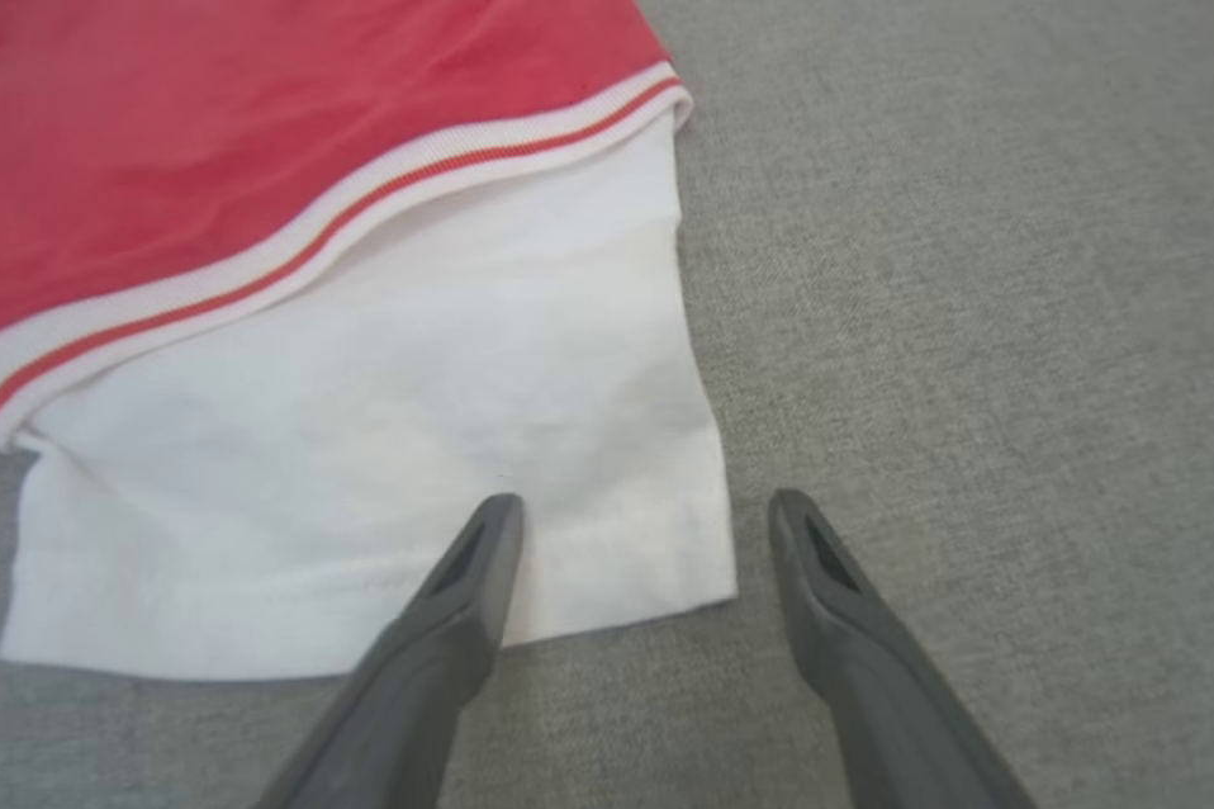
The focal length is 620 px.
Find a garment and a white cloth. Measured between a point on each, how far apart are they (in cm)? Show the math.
Garment: pixel (268, 273), depth: about 12.3 cm
White cloth: pixel (262, 476), depth: about 10.8 cm
Offset across the image: about 4.2 cm
Depth offset = 12.3 - 10.8 = 1.5 cm
Total distance = sqrt(offset across the image^2 + depth offset^2) = sqrt(4.2^2 + 1.5^2) = 4.5 cm
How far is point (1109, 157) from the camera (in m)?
0.13
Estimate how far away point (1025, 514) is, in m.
0.10
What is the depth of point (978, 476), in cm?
10.3
